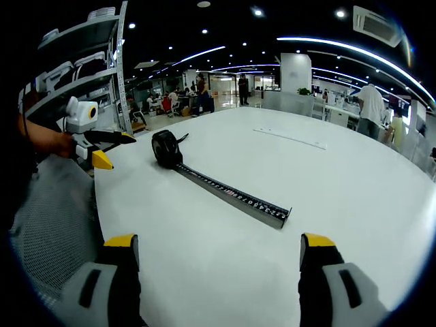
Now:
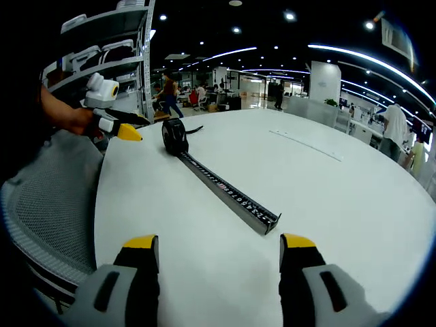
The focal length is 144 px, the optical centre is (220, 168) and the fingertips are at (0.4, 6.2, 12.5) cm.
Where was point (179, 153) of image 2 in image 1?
[175, 166]
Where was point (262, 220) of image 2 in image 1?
[277, 216]
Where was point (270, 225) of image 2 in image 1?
[285, 220]
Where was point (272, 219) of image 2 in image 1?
[285, 214]
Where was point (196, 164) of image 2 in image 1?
[197, 174]
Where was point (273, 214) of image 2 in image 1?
[284, 209]
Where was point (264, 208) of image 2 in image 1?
[275, 205]
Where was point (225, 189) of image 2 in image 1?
[234, 195]
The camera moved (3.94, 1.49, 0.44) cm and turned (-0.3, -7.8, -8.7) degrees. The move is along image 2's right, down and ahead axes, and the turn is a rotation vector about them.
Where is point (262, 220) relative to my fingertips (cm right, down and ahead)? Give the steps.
Same point in image 1: (277, 216)
Lens distortion: too large to triangulate
Depth by eye ≈ 17.1 cm
Right of the camera ≈ 5.4 cm
Down from the camera ≈ 6.7 cm
From the fingertips = (right, down, depth) - fingertips = (5.4, 6.7, 17.1) - (0.4, 6.2, 12.5) = (5.0, 0.5, 4.6) cm
Is that point where the fingertips would close? no
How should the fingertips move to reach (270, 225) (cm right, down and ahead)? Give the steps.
Same point in image 1: (285, 220)
Lens distortion: too large to triangulate
Depth by eye ≈ 16.3 cm
Right of the camera ≈ 6.2 cm
Down from the camera ≈ 7.2 cm
From the fingertips = (right, down, depth) - fingertips = (6.2, 7.2, 16.3) - (0.4, 6.2, 12.5) = (5.8, 1.0, 3.8) cm
Is that point where the fingertips would close? no
